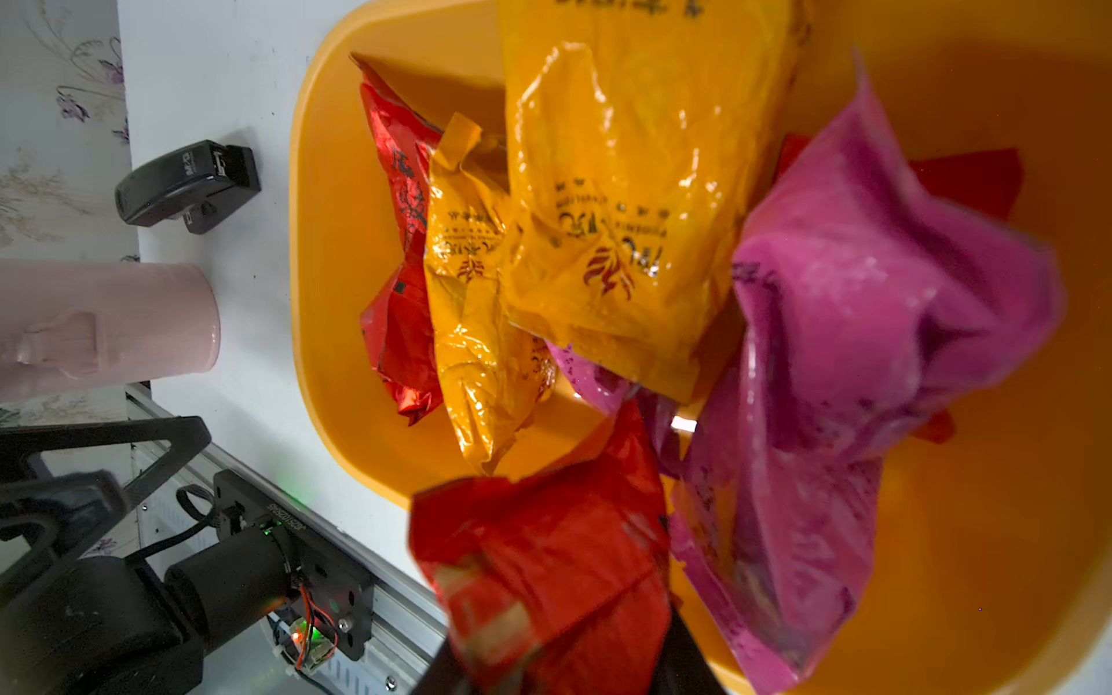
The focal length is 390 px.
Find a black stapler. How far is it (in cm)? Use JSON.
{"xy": [198, 182], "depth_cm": 25.5}
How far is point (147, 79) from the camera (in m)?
0.32
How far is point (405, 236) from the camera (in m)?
0.16
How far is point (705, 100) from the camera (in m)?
0.07
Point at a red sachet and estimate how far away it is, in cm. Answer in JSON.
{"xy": [395, 322], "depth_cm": 15.4}
